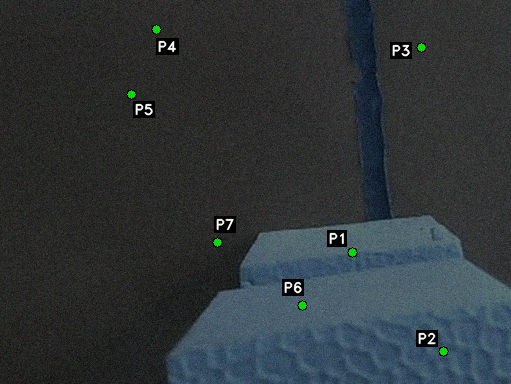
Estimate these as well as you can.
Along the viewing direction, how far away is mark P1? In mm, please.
196

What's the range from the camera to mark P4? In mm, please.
254

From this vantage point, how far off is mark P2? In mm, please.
138

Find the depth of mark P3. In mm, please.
247

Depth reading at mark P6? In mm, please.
159

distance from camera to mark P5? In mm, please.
258

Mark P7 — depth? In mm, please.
261

